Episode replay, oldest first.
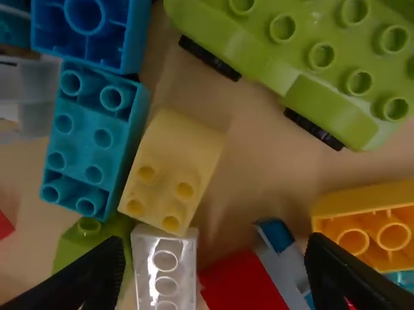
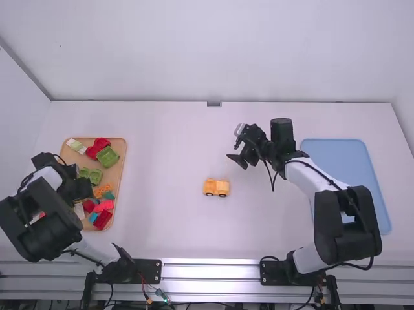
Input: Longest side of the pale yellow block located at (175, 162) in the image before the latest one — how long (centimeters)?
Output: 5.0 cm.
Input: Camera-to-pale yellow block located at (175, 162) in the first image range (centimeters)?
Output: 10.5 cm.
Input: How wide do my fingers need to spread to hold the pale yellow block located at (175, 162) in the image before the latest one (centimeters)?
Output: 3.2 cm.
